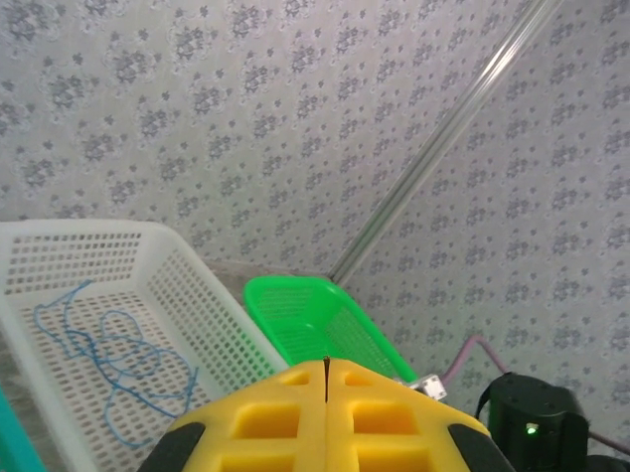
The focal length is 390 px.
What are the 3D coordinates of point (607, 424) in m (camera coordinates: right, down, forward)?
(0.491, 0.317, 0.640)

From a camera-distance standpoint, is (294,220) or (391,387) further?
(294,220)

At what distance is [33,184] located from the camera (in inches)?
22.15

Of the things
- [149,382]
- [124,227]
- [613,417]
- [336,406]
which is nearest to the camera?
[336,406]

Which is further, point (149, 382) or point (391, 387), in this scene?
point (149, 382)

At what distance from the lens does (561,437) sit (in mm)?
295

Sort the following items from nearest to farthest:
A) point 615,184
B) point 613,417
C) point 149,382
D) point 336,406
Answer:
1. point 336,406
2. point 149,382
3. point 613,417
4. point 615,184

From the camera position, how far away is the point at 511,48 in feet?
2.75

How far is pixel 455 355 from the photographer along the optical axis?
838mm

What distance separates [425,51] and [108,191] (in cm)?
63.4

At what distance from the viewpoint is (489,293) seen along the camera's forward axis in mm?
808

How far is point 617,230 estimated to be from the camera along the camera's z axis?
671 mm

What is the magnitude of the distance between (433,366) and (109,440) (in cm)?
66.7

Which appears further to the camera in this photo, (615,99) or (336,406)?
(615,99)

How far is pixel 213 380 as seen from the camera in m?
0.54

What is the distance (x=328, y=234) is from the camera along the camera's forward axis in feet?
3.20

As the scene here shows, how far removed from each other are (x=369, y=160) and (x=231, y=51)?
0.40m

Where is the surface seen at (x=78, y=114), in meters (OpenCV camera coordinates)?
(-0.324, -0.167, 0.535)

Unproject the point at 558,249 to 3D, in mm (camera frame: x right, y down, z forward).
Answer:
(465, 27, 731)

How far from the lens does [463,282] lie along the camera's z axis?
0.85m

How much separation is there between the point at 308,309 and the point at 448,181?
44.8 cm

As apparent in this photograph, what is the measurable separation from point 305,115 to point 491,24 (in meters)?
0.45

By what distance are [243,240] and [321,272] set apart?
0.29 metres
